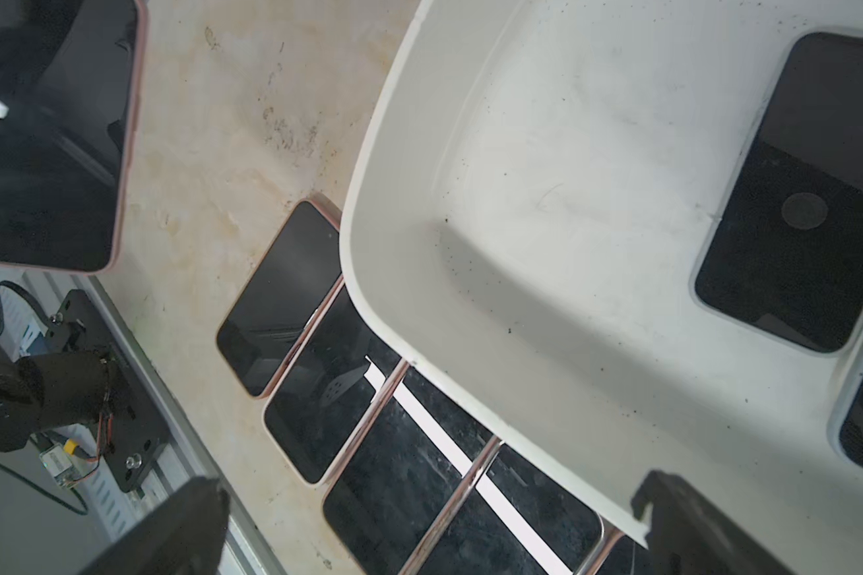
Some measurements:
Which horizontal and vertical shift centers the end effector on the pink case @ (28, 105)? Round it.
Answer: 18 centimetres to the left and 4 centimetres up in the gripper's own frame.
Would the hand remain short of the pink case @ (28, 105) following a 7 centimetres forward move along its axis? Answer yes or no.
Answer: Yes
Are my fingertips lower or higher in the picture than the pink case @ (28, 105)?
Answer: In the picture, the fingertips appear lower than the pink case @ (28, 105).
